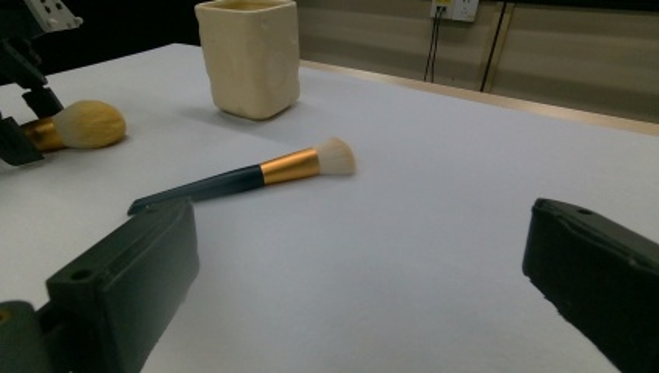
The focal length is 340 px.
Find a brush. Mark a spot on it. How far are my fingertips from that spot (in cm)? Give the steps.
Where the fingertips would meet: at (355, 205), depth ~ 11.2 cm
Brush: at (87, 126), depth ~ 30.0 cm
Ahead = object depth - fingertip depth = 30.0 - 11.2 = 18.8 cm
Right of the fingertips ~ -22.5 cm
Down from the fingertips ~ -5.9 cm
Distance = sqrt(ahead**2 + right**2 + down**2) = sqrt(18.8**2 + (-22.5)**2 + (-5.9)**2) = 29.9 cm
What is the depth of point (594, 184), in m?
0.27
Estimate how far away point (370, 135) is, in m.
0.34
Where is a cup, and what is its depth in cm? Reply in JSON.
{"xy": [247, 27], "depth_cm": 30.2}
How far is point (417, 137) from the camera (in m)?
0.34
